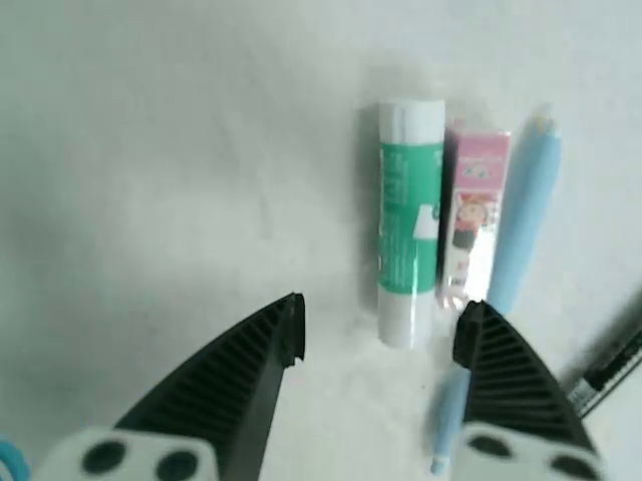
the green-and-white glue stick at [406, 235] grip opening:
0.8 in
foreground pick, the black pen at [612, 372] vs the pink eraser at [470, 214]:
The pink eraser
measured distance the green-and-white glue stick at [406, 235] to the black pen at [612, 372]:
4.1 in
